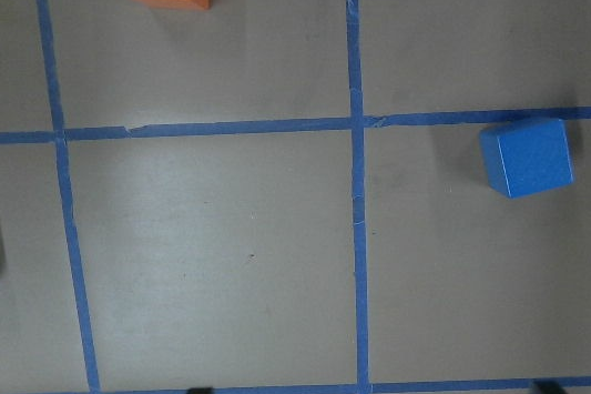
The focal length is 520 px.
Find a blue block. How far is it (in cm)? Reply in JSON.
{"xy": [526, 153], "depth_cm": 37.1}
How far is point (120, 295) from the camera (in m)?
0.452
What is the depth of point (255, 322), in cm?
45.5
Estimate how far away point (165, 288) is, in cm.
45.0
